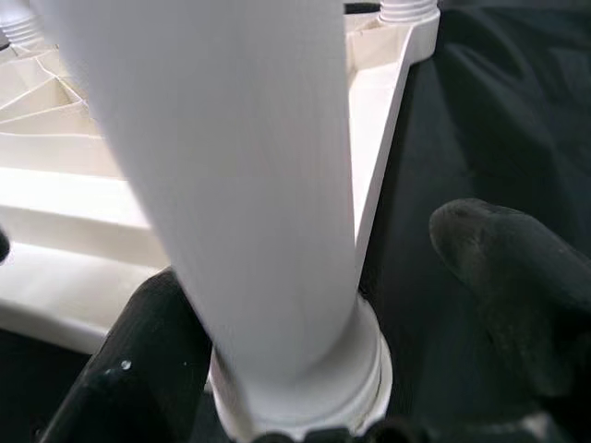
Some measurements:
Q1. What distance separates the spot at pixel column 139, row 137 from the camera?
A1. Around 1.8 inches.

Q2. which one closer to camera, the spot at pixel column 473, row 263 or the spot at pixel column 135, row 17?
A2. The spot at pixel column 135, row 17, by the look of it.

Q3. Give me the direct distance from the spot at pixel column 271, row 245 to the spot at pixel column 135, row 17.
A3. Around 1.3 inches, point to point.

